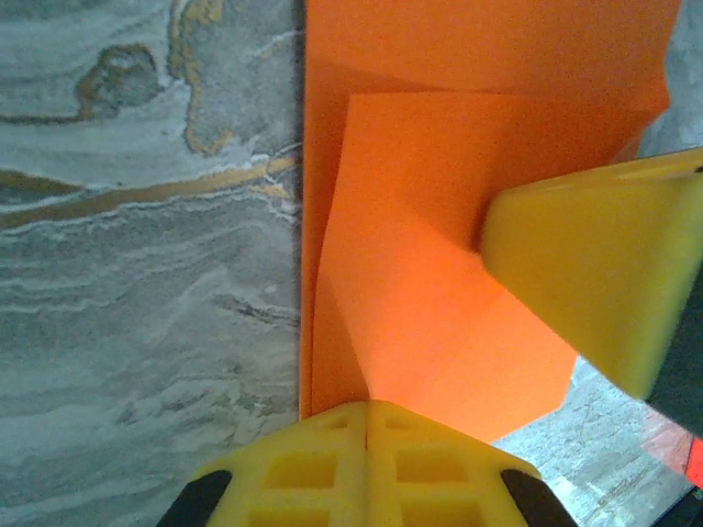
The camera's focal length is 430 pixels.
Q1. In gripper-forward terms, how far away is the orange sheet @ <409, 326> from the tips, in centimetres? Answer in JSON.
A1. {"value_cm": 0.6}

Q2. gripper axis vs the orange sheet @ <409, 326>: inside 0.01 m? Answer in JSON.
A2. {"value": false}

